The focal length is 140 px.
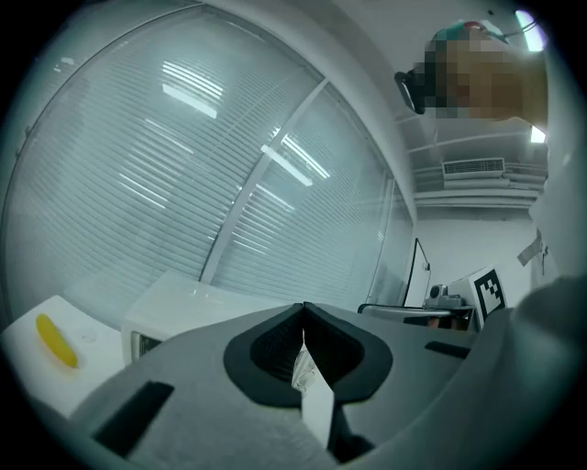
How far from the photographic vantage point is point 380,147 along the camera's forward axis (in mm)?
998

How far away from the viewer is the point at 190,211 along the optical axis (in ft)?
1.166

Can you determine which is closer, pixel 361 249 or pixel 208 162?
pixel 208 162

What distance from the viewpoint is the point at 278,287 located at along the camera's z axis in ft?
1.781

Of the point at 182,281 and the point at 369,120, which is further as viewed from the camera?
the point at 369,120

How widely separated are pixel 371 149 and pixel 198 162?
121.5cm

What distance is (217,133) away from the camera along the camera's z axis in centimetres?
37.1

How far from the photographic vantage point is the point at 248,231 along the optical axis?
465 mm

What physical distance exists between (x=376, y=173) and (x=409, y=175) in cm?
116.9

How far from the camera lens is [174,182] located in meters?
0.319

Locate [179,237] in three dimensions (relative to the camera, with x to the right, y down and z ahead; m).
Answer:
(-0.346, 0.006, 0.341)

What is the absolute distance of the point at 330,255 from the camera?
707 mm

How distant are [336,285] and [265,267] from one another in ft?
1.480

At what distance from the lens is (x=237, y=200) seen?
1.427 feet

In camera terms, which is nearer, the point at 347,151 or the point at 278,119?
the point at 278,119

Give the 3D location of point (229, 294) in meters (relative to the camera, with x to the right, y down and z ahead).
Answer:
(-0.220, 0.196, 0.415)

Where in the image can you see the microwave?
(184, 308)

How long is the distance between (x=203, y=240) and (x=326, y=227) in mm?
531
